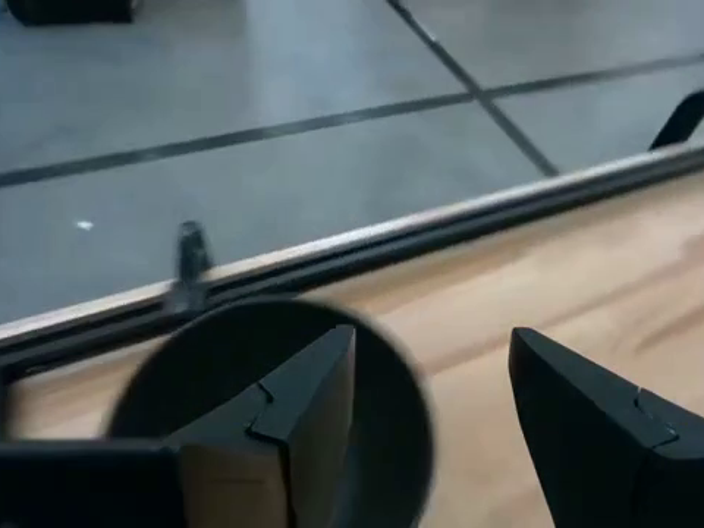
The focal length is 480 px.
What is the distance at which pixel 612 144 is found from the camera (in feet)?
6.40

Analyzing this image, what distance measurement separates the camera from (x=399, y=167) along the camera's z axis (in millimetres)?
1751

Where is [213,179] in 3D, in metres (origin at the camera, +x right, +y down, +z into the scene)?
(-0.464, -0.285, 1.660)

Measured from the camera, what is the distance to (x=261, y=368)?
0.28 m

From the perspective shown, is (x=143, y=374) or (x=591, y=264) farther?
(x=591, y=264)

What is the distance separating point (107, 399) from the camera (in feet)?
1.02

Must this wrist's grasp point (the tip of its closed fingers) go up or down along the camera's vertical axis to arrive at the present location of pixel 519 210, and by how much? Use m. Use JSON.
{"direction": "up", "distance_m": 0.068}

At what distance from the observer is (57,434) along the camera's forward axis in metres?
0.30

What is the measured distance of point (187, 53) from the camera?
2.15 metres

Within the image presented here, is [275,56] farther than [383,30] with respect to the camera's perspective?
No

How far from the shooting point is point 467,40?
244.4 cm

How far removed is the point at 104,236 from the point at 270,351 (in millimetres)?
1399

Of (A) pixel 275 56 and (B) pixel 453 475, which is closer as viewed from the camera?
(B) pixel 453 475

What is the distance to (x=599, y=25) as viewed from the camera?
2.68m

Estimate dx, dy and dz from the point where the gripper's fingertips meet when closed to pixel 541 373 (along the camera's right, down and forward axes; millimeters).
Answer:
(14, 0, -25)

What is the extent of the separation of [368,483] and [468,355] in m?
0.12

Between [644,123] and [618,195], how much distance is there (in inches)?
80.42

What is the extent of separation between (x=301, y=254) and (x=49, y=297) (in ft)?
4.14

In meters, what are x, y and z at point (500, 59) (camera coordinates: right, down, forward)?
(0.752, -1.034, 2.336)

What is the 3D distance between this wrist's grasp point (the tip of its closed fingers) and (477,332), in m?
0.25

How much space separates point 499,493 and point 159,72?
85.98 inches

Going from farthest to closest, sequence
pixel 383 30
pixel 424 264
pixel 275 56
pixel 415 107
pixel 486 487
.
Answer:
pixel 383 30 → pixel 275 56 → pixel 415 107 → pixel 424 264 → pixel 486 487

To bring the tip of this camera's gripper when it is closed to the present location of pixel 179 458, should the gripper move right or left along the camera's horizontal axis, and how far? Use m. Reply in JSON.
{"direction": "left", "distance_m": 0.035}

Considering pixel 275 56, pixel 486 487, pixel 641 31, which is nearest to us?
pixel 486 487

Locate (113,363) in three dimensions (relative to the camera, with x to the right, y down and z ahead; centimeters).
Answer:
(-15.5, 6.5, 32.5)

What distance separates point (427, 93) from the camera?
81.47 inches

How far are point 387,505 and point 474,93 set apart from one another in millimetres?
2150
